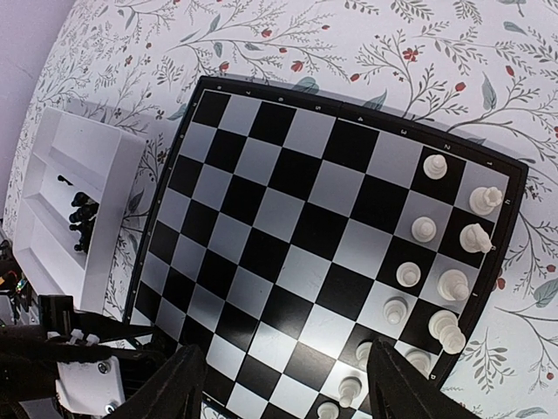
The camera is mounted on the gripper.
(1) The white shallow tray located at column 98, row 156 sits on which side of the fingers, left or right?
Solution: left
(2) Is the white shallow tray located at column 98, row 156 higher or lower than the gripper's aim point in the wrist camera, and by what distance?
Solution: up 6 mm
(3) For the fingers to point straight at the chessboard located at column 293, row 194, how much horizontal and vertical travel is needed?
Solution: right 8 mm, up 6 mm
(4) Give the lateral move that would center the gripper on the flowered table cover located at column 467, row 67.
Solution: right 145 mm
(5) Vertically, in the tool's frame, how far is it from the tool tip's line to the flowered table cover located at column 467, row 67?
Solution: up 108 mm
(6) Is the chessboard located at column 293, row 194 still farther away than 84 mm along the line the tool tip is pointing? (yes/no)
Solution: yes
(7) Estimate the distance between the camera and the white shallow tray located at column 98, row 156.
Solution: 329 mm
